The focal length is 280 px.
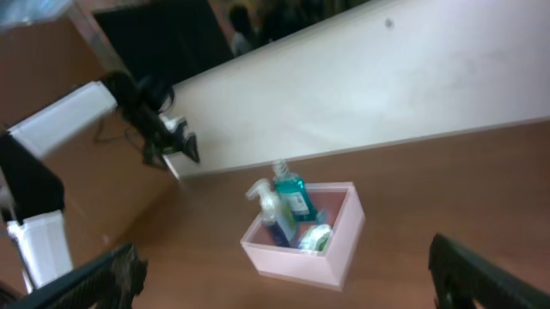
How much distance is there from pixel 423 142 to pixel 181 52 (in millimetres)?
956

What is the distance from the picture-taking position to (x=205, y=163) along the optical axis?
4.049 feet

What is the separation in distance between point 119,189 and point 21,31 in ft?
2.078

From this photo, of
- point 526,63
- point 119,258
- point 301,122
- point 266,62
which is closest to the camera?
point 119,258

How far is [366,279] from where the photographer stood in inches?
19.41

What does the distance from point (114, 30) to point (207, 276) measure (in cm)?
111.0

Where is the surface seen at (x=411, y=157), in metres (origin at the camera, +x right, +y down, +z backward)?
(0.371, 0.011, -0.744)

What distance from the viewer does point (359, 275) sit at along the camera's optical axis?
1.657ft

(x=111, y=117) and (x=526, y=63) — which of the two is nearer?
(x=526, y=63)

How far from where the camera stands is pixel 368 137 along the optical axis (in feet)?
2.868

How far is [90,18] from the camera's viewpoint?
1.154 metres

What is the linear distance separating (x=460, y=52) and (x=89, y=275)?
82.3cm

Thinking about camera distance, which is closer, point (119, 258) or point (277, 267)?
point (119, 258)

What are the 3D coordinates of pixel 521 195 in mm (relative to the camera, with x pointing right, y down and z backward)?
(463, 78, -514)

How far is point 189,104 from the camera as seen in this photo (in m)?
1.091

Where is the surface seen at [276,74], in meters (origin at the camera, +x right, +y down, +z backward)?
(0.012, -0.251, -0.882)

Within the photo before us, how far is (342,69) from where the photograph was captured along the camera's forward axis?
79.4cm

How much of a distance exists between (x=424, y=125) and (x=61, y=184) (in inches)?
33.57

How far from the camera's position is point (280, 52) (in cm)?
83.9

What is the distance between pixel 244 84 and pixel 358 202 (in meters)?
0.558

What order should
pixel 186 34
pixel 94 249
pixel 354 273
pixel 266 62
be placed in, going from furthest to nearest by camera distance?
pixel 186 34 → pixel 94 249 → pixel 266 62 → pixel 354 273

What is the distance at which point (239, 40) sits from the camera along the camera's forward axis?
3.271 ft

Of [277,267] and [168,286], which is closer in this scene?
[277,267]
